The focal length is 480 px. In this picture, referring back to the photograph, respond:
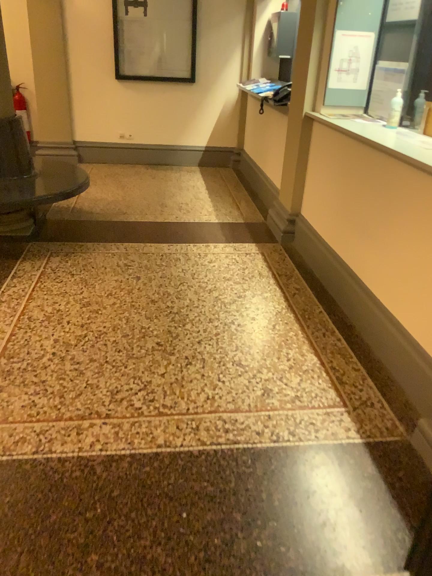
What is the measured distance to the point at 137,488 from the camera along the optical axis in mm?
1643

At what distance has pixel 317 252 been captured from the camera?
3350 millimetres

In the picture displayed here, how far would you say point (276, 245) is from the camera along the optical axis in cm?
383

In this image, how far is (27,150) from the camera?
11.3 ft

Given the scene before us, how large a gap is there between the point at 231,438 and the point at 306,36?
290cm

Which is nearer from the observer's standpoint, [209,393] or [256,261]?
[209,393]

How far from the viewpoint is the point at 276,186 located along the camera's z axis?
4711 millimetres

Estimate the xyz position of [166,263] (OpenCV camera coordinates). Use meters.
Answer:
(-0.35, -0.13, 3.40)

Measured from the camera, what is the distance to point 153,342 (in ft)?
8.14

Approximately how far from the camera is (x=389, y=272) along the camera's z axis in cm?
243

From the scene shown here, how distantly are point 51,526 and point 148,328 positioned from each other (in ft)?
4.02

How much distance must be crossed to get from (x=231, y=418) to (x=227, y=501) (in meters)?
0.41

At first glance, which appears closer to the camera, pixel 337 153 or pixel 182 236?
pixel 337 153

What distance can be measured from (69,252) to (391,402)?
95.8 inches

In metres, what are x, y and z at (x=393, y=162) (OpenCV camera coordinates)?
(0.88, -0.59, 2.35)

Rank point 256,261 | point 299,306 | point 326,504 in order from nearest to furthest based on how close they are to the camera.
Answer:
point 326,504
point 299,306
point 256,261

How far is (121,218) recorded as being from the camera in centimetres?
419

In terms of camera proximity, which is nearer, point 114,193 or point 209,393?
point 209,393

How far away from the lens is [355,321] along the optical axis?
264 centimetres

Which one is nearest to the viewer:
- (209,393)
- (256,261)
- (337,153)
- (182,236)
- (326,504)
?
(326,504)

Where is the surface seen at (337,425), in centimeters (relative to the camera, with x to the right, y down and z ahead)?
(51, 59, 196)

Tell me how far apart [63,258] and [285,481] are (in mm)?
2325

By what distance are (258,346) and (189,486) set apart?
961 millimetres
